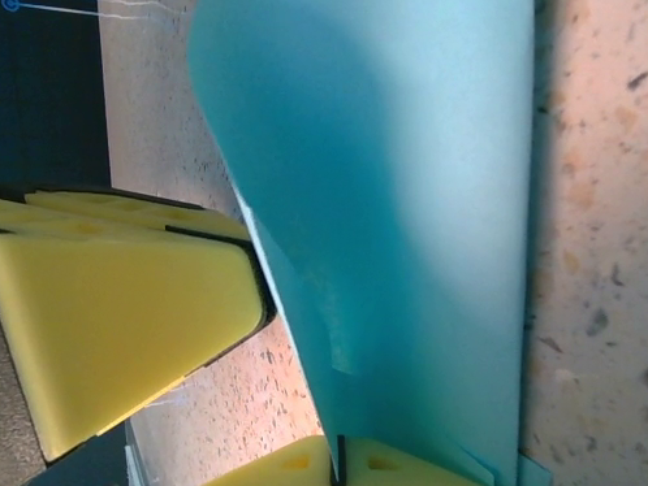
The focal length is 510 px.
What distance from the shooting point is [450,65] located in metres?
0.072

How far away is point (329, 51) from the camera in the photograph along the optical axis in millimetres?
92

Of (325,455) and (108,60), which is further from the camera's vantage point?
(108,60)

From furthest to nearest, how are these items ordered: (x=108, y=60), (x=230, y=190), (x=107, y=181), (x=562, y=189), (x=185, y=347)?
(x=107, y=181), (x=108, y=60), (x=230, y=190), (x=185, y=347), (x=562, y=189)

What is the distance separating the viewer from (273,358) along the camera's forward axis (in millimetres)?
154

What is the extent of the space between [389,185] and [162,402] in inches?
13.94

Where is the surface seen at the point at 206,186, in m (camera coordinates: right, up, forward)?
(-0.048, 0.023, 0.213)

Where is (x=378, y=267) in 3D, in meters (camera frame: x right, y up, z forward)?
(0.009, -0.004, 0.088)

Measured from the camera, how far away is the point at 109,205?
0.114 metres

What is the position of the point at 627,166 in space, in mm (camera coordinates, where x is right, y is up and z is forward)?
(32, 8, 53)

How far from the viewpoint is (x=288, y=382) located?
5.70 inches

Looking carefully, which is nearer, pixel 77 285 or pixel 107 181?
pixel 77 285

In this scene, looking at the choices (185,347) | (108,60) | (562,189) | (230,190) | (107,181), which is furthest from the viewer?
(107,181)

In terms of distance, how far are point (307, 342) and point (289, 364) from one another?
54 millimetres

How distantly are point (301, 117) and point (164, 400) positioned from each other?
0.325 metres

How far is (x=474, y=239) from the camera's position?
0.071m

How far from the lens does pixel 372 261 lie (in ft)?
0.293

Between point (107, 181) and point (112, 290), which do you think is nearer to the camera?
point (112, 290)

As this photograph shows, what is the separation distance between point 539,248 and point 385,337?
3.3 centimetres

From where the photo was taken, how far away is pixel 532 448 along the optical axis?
0.217ft

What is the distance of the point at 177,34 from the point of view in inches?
9.48

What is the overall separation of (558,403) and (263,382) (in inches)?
4.58

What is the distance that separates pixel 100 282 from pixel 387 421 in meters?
0.053
